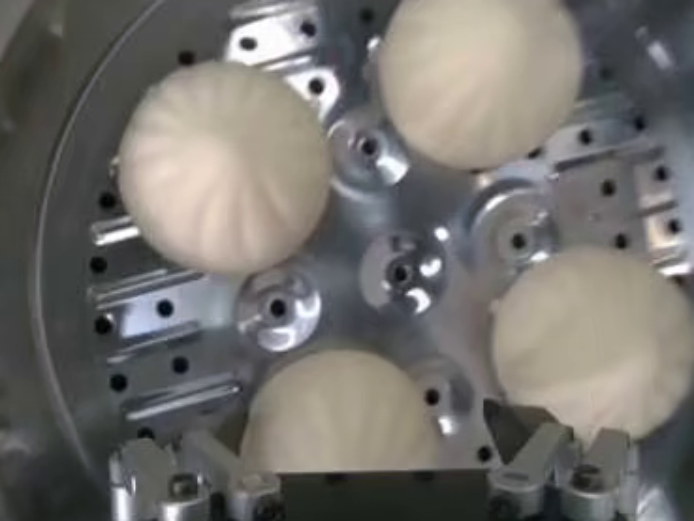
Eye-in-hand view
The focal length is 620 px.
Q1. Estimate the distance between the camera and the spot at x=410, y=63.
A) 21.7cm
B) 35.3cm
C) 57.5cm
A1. A) 21.7cm

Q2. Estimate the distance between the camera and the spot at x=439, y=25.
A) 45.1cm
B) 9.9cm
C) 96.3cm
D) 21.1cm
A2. D) 21.1cm

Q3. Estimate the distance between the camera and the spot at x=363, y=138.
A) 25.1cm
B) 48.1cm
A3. A) 25.1cm

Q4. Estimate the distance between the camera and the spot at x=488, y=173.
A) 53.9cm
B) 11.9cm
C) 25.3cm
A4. C) 25.3cm

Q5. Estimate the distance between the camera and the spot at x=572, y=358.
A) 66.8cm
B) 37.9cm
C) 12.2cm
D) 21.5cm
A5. D) 21.5cm

